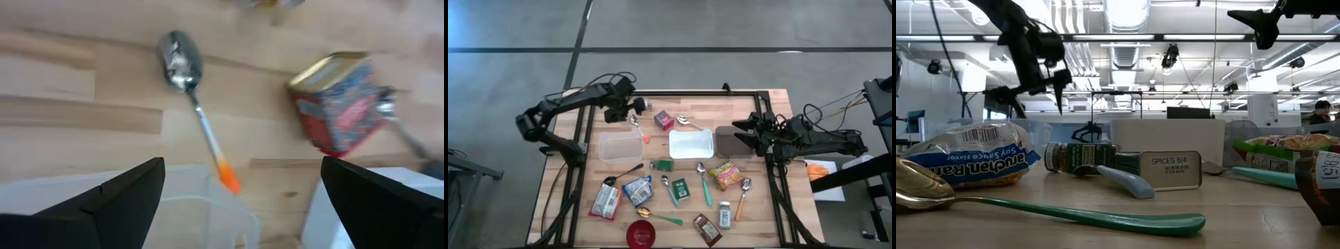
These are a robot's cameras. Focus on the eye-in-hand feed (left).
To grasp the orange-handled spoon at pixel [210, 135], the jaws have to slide left.
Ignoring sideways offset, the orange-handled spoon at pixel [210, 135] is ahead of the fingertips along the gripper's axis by 10 cm.
